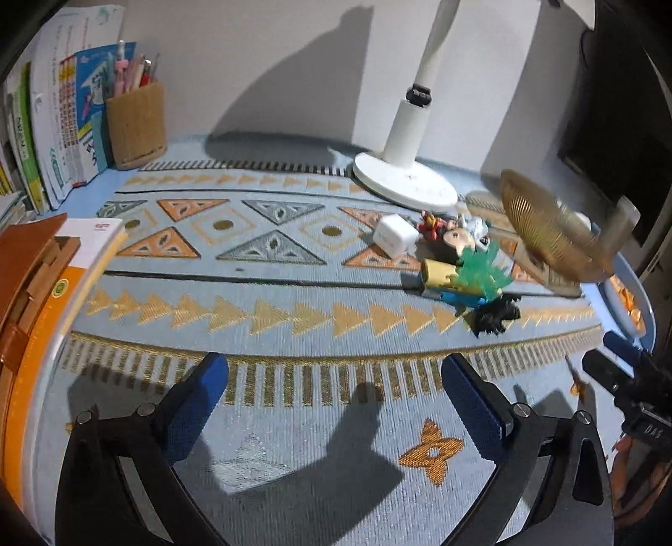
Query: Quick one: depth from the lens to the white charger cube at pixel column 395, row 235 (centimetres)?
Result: 20.8
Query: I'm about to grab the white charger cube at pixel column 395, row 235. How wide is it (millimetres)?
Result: 34
